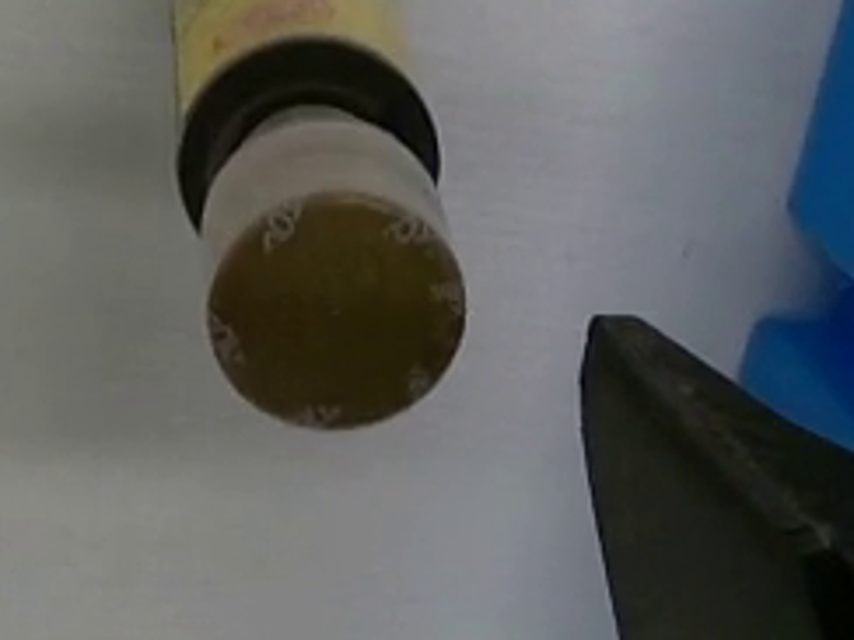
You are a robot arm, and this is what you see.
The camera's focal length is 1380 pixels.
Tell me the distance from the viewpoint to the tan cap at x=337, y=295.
14.5cm

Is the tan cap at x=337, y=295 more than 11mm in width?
Yes

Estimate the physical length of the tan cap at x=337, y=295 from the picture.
3.7cm

